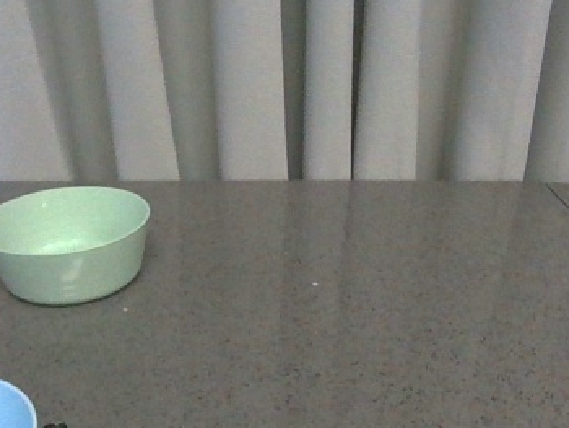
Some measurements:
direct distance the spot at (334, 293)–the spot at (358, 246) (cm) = 7.9
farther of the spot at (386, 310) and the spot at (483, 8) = spot at (483, 8)
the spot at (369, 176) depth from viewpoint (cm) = 66.7
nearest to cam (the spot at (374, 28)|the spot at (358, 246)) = spot at (358, 246)
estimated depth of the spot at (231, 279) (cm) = 47.0
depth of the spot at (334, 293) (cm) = 45.2
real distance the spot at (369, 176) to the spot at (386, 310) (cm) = 25.7
